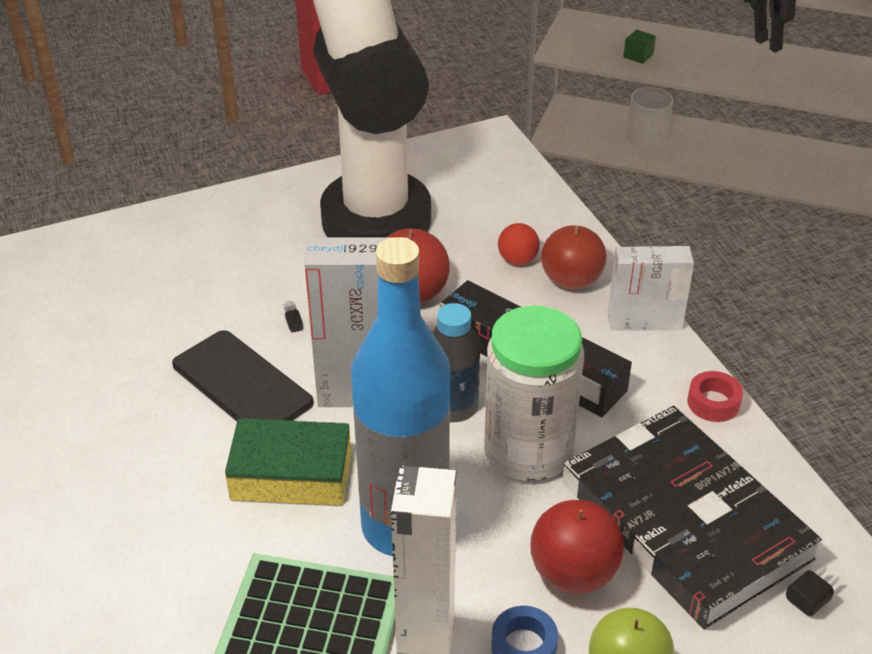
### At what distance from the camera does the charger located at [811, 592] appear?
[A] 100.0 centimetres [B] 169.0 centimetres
A

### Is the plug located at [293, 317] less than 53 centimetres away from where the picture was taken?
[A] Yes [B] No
B

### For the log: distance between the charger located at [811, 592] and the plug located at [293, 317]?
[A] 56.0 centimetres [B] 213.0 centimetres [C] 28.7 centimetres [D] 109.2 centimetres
A

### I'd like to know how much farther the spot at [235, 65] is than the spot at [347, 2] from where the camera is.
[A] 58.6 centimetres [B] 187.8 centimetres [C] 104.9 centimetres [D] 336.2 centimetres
B

